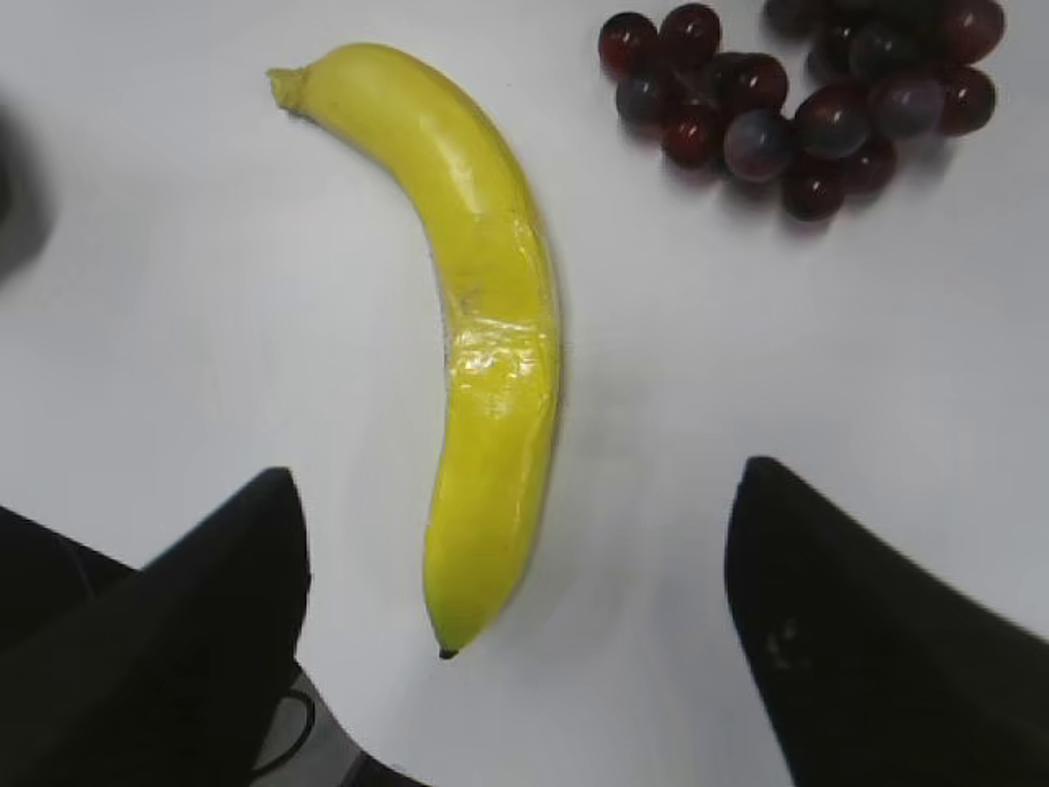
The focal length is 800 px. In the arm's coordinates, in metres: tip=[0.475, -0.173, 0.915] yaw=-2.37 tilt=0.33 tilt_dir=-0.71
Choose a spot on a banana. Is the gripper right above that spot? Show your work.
Banana: pixel (484, 328)
Spot straight below the gripper: (524, 421)
Error right in the picture: about -0.010 m
Error up in the picture: about 0.025 m
Picture right, in the arm's axes = (cos(yaw), sin(yaw)) = (cos(-2.37), sin(-2.37)) = (-0.717, -0.697)
Picture up, in the arm's axes = (-sin(yaw), cos(yaw)) = (0.697, -0.717)
Move = error right * picture right + error up * picture up = -0.010 * (-0.717, -0.697) + 0.025 * (0.697, -0.717) = (0.025, -0.011) m
Goal = tip + move = (0.475, -0.173) + (0.025, -0.011) = (0.500, -0.184) m
Length of the move = sqrt(0.025^2 + (-0.011)^2) = 0.027 m
Lined up (within 0.02 m)? 0.027 >= 0.02, so no
